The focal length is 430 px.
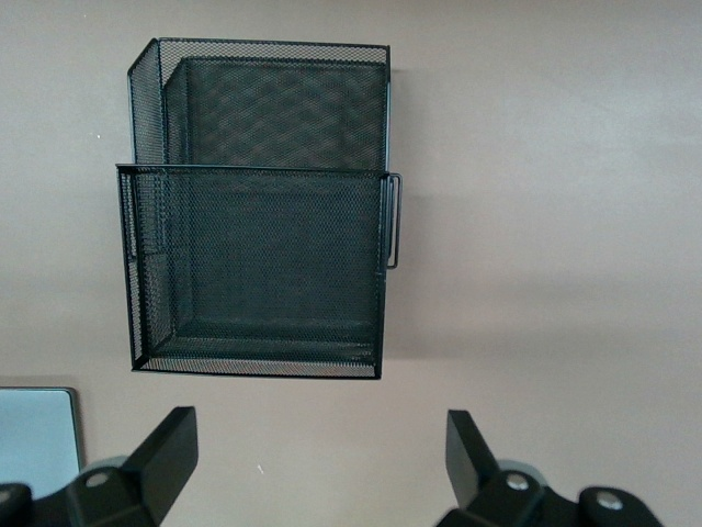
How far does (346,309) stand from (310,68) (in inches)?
11.70

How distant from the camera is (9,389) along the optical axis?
577 mm

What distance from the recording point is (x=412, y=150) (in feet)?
1.711

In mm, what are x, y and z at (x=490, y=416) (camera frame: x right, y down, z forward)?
(188, 208, 581)

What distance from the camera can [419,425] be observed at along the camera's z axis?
23.02 inches

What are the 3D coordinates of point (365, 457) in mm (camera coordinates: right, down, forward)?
(17, 270, 594)

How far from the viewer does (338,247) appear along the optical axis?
537mm

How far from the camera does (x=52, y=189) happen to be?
20.97 inches

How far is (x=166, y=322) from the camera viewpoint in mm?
476

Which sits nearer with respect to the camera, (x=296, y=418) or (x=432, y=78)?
(x=432, y=78)

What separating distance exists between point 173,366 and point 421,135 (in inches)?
14.97

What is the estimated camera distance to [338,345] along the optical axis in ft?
1.621

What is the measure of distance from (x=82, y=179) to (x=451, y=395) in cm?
55.6

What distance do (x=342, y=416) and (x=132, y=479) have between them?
0.497 meters

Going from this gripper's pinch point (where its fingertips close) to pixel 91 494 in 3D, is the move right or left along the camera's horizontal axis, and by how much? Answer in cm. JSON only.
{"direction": "left", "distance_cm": 5.2}

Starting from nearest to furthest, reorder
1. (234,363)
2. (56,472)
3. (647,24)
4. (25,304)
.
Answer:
(234,363), (647,24), (25,304), (56,472)

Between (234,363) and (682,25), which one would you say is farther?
(682,25)

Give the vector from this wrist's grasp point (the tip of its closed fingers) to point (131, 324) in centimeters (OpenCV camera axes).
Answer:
(-20.4, -0.3, 24.3)

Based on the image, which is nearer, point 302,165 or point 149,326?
point 149,326

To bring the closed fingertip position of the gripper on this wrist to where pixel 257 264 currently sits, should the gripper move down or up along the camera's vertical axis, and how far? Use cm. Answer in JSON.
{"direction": "up", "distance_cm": 6.1}

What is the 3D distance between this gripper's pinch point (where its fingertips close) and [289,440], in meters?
0.472

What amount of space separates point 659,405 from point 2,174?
917mm

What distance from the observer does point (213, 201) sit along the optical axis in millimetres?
531

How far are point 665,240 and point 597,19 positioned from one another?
0.934ft

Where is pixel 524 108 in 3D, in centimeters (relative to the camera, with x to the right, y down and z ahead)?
(20.7, -19.0, 51.1)

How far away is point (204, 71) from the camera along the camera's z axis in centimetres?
50.4

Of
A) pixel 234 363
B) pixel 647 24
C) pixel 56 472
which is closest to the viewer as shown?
pixel 234 363
